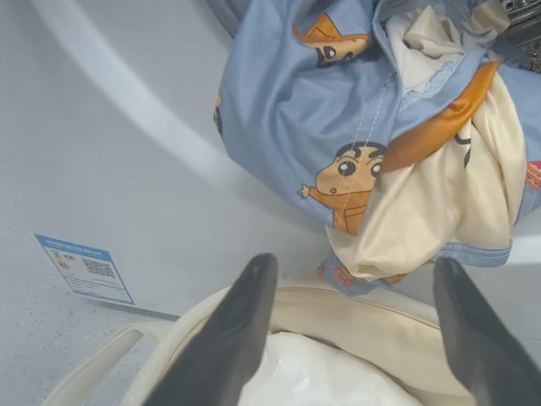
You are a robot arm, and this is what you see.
Question: Tell me how far into the scene the clothes at x=399, y=137 sits, measured from the camera. I need it in cm. Write numbers in words.
Answer: twenty-one centimetres

Question: Tell me how far into the scene the point at x=159, y=184 sits, measured from the camera. I need it in cm. Write numbers in words.
Answer: thirty-two centimetres

Question: Tell me how far into the scene the point at x=170, y=200 sits, measured from the camera. I need it in cm. Write numbers in words.
Answer: thirty-three centimetres

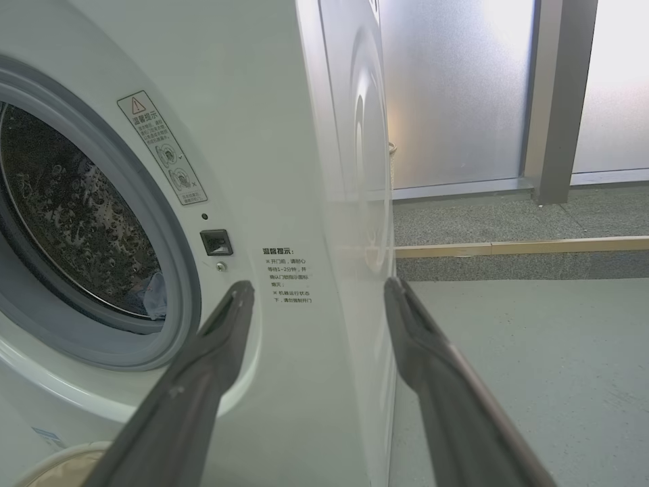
Question: Tell me how far into the scene the point at x=447, y=327 sits, measured from the camera. I need it in cm. Write numbers in words.
Answer: eighty-two centimetres

Question: Tell me how far into the scene the point at x=279, y=415 sits, measured from the camera. I need it in cm. Write numbers in words.
Answer: thirty-three centimetres

Question: Tell me how far into the scene the machine at x=306, y=134 sits, measured from the camera. I need it in cm. Write numbers in words.
Answer: twenty centimetres

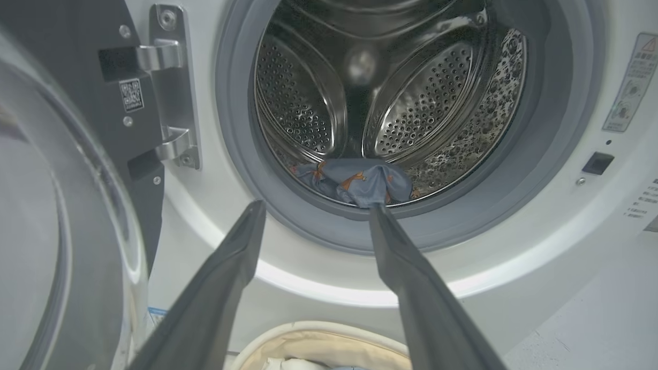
Question: Tell me how far into the scene the drum at x=314, y=102 sits, measured from the camera. I need it in cm. Write numbers in words.
Answer: sixty-one centimetres

Question: Tell me how far into the scene the point at x=503, y=314 sits, measured from the camera. I need it in cm. Write numbers in words.
Answer: thirty-eight centimetres

Question: Tell me how far into the scene the point at x=607, y=83 sits, measured from the camera. I need it in cm. Write numbers in words.
Answer: twenty-one centimetres

